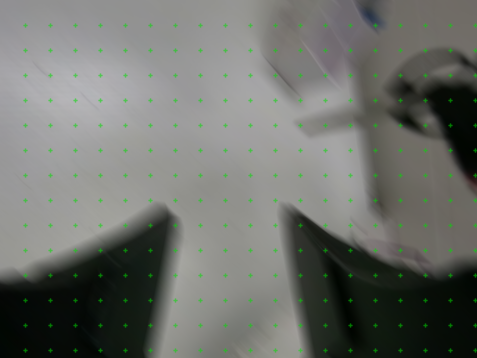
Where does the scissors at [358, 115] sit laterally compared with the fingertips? The left/right gap between the gripper fingers and the scissors at [358, 115] measures 0.128 metres to the right.
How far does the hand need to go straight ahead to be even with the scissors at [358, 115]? In the pointing direction, the distance still to close between the jaws and the scissors at [358, 115] is 0.159 metres.
